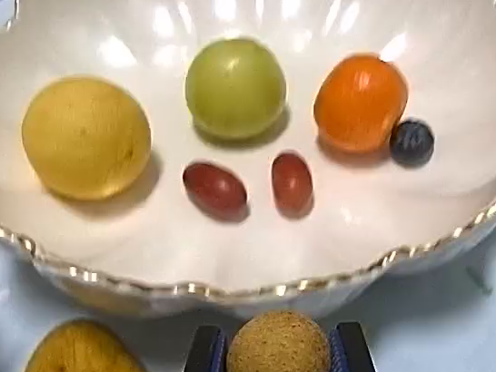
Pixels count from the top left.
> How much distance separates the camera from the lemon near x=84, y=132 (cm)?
21.2
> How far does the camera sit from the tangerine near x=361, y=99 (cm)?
23.4
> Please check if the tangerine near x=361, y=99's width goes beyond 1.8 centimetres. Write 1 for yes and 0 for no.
1
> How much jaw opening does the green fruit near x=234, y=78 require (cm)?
4.6
